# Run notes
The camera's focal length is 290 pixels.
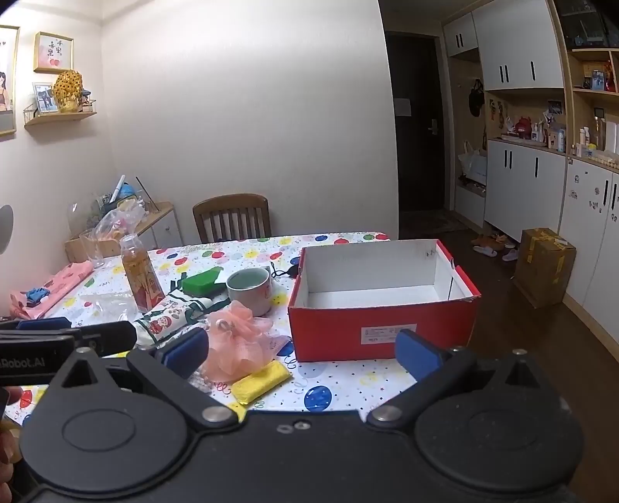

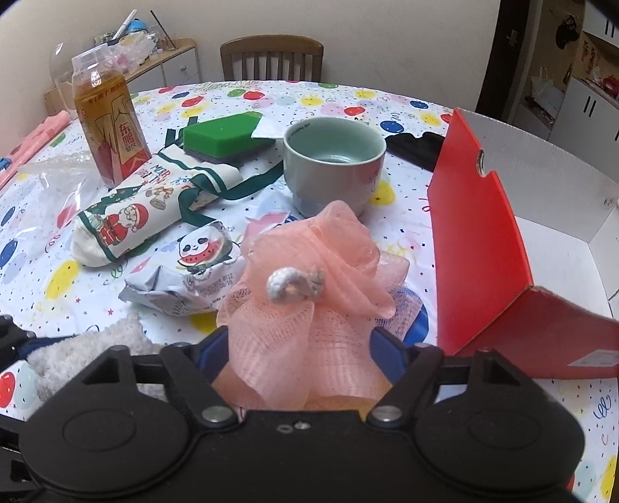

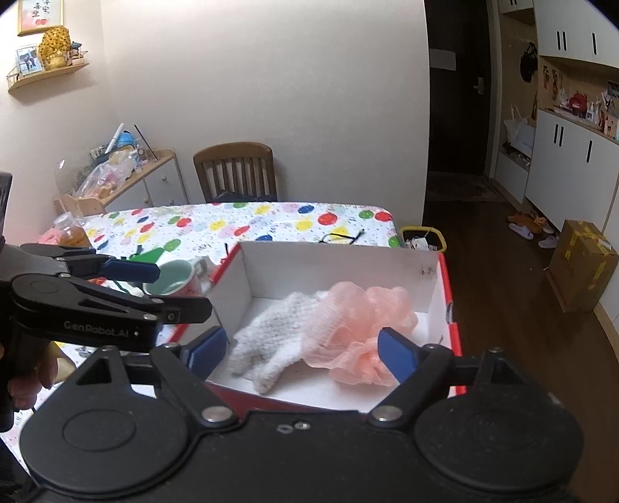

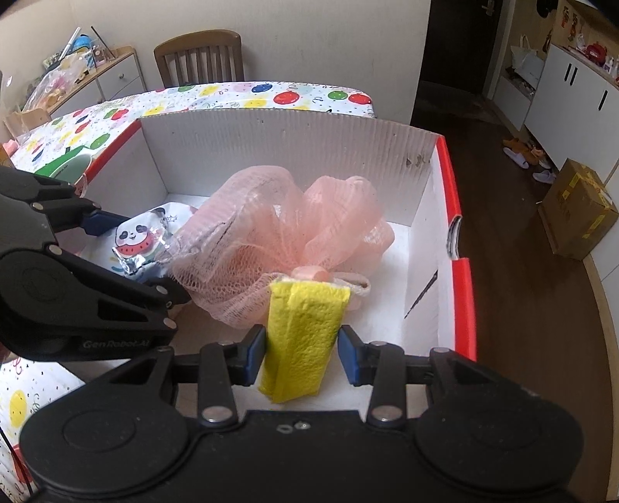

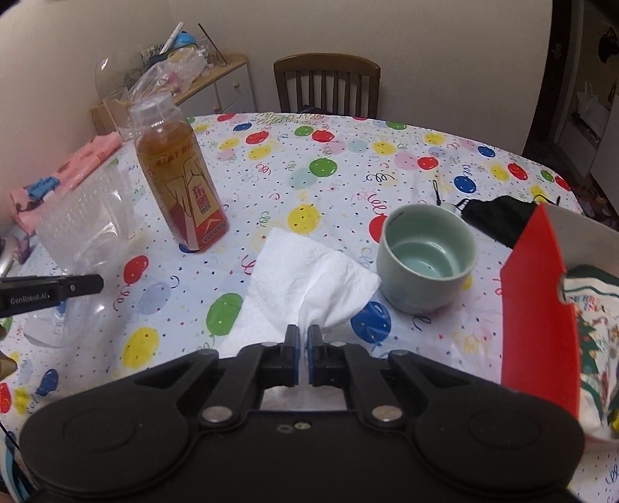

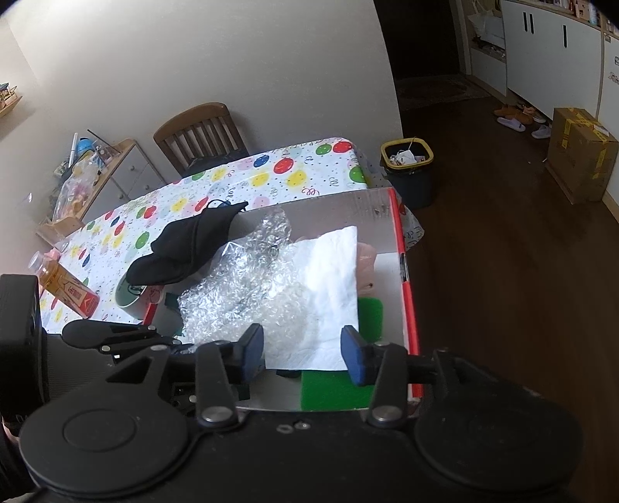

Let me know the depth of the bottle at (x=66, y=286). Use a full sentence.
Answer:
From where the picture was taken, the bottle at (x=66, y=286) is about 17.0 inches away.
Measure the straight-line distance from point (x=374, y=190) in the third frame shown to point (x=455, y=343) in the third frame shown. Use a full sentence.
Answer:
Measured point to point, point (x=374, y=190) in the third frame shown and point (x=455, y=343) in the third frame shown are 47.3 inches apart.
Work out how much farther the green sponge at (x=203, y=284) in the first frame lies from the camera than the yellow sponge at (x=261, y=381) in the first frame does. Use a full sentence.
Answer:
The distance from the camera to the green sponge at (x=203, y=284) in the first frame exceeds that to the yellow sponge at (x=261, y=381) in the first frame by 8.3 inches.
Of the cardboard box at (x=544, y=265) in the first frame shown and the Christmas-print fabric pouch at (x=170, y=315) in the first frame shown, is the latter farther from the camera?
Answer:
nope
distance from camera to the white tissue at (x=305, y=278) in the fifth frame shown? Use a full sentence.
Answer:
The camera sees the white tissue at (x=305, y=278) in the fifth frame shown at a depth of 6.8 inches.
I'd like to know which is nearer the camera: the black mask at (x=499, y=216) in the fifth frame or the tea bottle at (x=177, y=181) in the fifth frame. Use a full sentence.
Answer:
Of the black mask at (x=499, y=216) in the fifth frame and the tea bottle at (x=177, y=181) in the fifth frame, the shallower in depth is the tea bottle.
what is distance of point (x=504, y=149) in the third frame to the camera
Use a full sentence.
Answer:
Measured from the camera, point (x=504, y=149) in the third frame is 84.0 inches away.
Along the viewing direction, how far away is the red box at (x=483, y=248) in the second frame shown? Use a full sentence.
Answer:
The distance from the camera to the red box at (x=483, y=248) in the second frame shown is 5.6 inches.
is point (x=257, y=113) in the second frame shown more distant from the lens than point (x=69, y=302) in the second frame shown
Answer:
yep
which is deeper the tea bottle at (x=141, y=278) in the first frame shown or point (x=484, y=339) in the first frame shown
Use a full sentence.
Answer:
Of the tea bottle at (x=141, y=278) in the first frame shown and point (x=484, y=339) in the first frame shown, the one sitting further away is point (x=484, y=339) in the first frame shown.
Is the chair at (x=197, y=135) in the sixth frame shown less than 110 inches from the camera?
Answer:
yep
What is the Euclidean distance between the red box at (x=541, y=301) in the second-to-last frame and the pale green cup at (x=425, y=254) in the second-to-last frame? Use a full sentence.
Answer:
A string stretched from the red box at (x=541, y=301) in the second-to-last frame to the pale green cup at (x=425, y=254) in the second-to-last frame would measure 5.0 inches.
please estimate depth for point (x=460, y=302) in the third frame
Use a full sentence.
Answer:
The scene depth at point (x=460, y=302) in the third frame is 51.1 inches.
